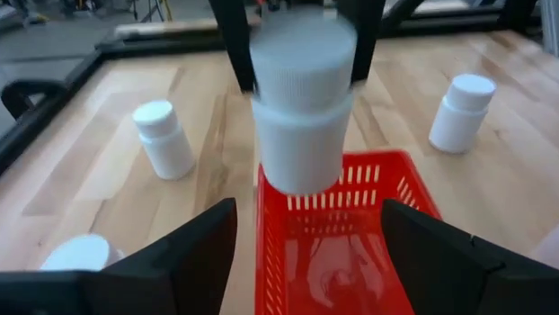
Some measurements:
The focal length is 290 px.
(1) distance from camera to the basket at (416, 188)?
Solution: 19.5 centimetres
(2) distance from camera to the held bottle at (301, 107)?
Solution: 9.2 centimetres
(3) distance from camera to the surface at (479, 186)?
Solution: 26.1 centimetres
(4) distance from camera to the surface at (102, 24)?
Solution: 312.6 centimetres
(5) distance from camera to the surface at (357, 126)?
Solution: 33.7 centimetres
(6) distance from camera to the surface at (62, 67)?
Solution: 245.0 centimetres
